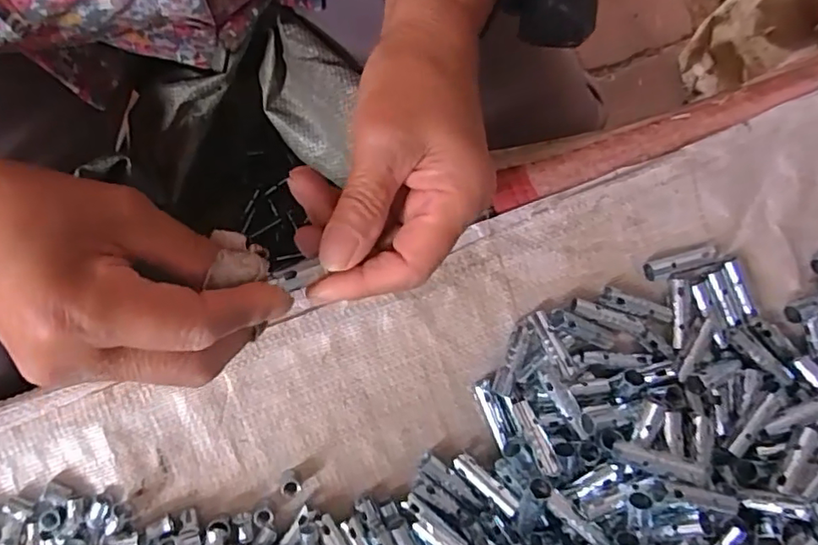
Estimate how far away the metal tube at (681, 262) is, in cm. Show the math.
Opposite edges: (642, 272), (720, 251)
True size ~ 4.5 cm
Size in pixels = sqrt((720 - 642)**2 + (272 - 251)**2) = 81 px
Focal length ~ 580 px
Distance = focal length * true size / size in pixels = 580 * 4.5 / 81 = 32.2 cm
